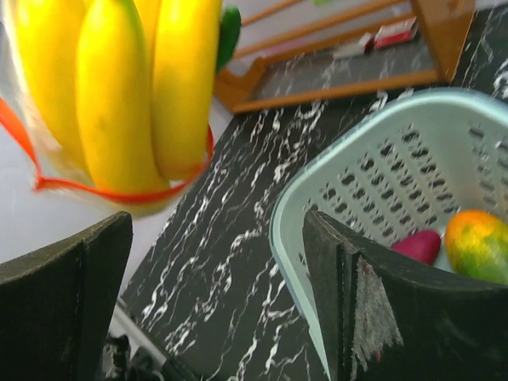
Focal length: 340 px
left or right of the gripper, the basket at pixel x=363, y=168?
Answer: right
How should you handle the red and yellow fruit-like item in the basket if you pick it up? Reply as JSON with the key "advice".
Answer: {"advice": "Close your fingers gently around its rounded sides, lift it clear of the basket wall, and set it down softly so it doesn't bruise."}
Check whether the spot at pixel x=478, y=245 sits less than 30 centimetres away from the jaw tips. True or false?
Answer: True
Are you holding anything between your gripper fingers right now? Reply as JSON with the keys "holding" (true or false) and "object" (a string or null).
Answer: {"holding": false, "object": null}
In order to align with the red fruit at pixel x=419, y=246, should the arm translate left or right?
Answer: right
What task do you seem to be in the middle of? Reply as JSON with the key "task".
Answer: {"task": "sorting or moving produce around a perforated basket"}
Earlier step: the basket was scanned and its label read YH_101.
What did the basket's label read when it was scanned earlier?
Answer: The basket's label read YH_101.
